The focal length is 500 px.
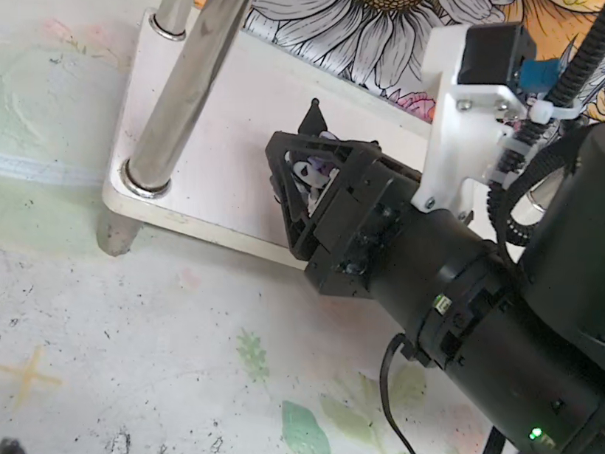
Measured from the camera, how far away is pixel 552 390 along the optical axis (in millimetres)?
195

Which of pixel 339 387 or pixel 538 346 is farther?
pixel 339 387

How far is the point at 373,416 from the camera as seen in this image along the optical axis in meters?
0.38

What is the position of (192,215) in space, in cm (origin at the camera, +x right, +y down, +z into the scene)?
(-6.7, -0.7, 29.5)

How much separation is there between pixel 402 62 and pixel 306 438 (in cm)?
52.6

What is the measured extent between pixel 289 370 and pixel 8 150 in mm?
239

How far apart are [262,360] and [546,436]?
194 mm

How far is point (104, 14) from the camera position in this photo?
1.515ft

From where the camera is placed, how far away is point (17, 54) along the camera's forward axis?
374 mm

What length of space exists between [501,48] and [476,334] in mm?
124

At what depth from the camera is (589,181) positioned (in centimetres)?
16.5

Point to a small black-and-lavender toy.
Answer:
[313, 176]

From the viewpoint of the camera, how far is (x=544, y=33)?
27.29 inches

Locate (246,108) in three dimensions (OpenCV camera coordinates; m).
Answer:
(-0.046, -0.089, 0.387)

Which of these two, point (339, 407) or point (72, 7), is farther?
point (72, 7)

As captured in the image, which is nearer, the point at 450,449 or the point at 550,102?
the point at 550,102

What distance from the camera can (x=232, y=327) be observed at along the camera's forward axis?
0.35m

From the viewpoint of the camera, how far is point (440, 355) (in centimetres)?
22.8
